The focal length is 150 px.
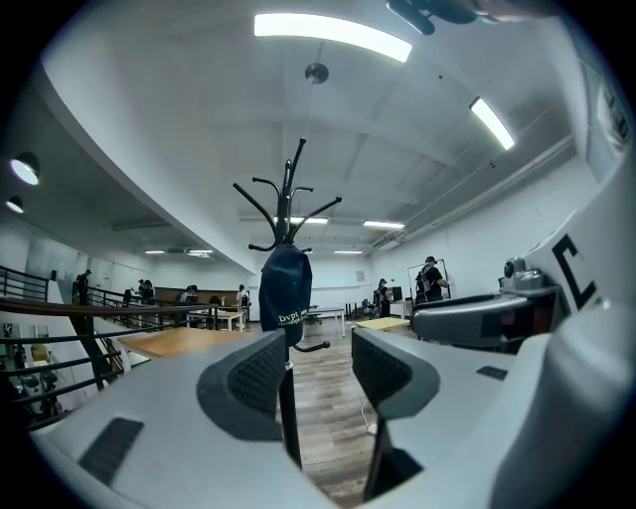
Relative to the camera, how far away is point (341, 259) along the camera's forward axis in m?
5.69

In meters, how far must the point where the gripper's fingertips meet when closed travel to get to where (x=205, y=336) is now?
1.83

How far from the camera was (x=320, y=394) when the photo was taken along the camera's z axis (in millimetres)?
1349

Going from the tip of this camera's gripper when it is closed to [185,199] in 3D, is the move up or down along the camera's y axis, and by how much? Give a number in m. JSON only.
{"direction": "up", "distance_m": 0.928}

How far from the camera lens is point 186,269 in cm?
476.1

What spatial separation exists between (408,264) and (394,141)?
4018 mm

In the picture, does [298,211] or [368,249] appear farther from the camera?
[368,249]

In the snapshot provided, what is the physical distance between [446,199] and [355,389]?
186.61 inches

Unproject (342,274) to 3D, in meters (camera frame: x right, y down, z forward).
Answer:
(0.891, 0.761, 5.540)

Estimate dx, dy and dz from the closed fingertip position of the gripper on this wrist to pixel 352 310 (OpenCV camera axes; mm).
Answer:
(1219, 1991, 5091)

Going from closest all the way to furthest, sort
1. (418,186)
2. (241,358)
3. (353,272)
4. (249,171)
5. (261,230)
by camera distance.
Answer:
(241,358) < (249,171) < (418,186) < (261,230) < (353,272)

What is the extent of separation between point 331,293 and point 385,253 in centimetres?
262.8

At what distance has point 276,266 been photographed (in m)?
0.33

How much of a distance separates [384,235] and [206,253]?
6797 millimetres

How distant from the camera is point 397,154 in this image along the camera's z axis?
8.033ft

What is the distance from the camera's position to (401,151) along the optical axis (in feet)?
7.79

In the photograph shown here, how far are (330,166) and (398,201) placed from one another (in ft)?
7.50

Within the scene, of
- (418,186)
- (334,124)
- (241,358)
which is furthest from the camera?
(418,186)

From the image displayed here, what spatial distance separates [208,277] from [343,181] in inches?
224.45

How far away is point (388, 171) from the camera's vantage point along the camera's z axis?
9.400 feet

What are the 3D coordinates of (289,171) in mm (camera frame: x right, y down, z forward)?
(-115, -332, 548)

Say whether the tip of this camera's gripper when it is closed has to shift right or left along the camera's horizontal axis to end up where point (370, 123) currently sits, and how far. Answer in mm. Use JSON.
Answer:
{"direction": "right", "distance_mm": 829}

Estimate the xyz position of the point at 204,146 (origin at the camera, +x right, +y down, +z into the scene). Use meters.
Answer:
(-2.030, -1.923, 1.933)

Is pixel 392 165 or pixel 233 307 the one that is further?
pixel 233 307

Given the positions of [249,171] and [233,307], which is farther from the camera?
[233,307]

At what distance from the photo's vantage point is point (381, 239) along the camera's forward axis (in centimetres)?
534.8

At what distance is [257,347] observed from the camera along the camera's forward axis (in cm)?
6.8
